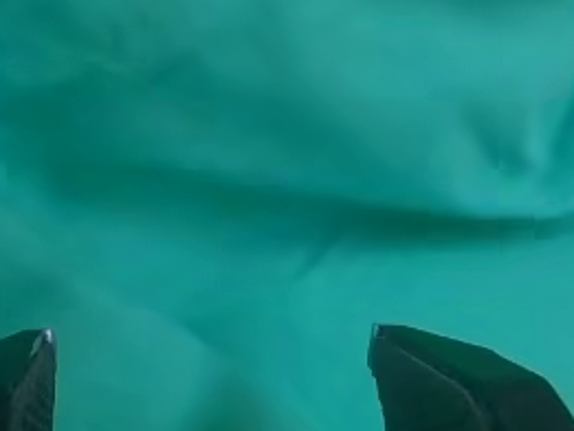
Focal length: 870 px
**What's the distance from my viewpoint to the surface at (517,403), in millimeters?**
78 millimeters

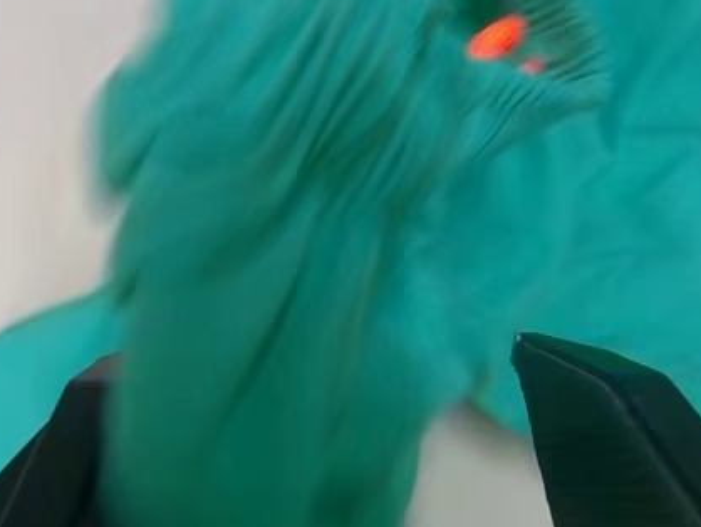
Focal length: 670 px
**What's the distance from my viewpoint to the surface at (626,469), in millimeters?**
73 millimeters

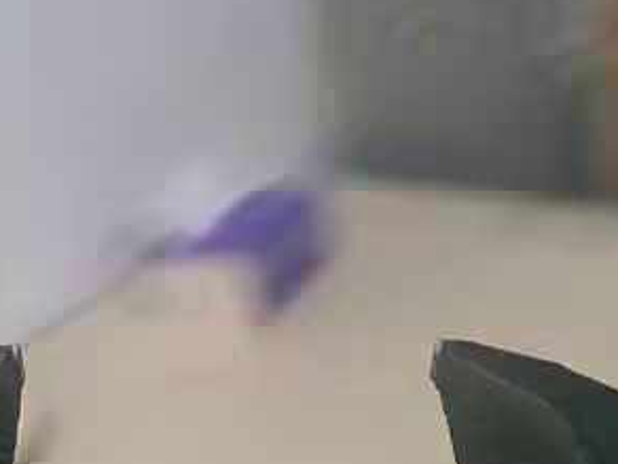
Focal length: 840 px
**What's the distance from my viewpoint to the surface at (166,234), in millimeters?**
774 millimeters

